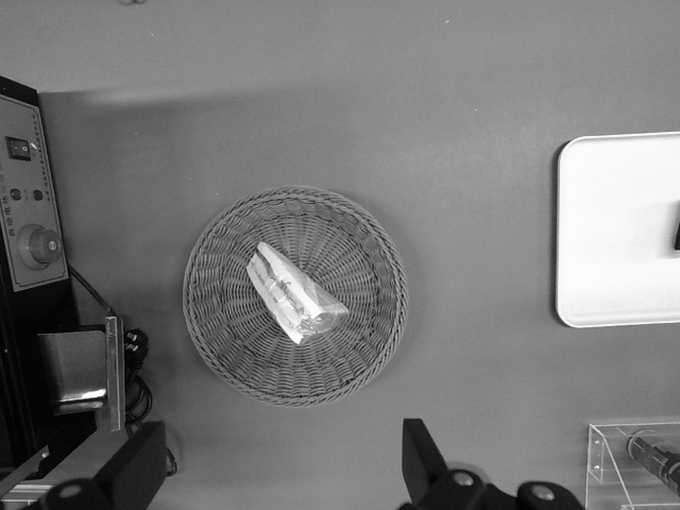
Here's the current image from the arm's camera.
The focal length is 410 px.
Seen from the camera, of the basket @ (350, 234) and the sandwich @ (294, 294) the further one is the basket.
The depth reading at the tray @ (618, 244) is 22.5 inches.
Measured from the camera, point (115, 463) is 4.4 inches away.
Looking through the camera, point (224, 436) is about 24.3 inches away.
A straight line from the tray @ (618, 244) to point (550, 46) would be 11.2 inches long.
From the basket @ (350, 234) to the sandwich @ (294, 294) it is 4.9 inches.
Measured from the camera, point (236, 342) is 22.8 inches away.
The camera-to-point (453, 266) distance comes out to 22.9 inches.
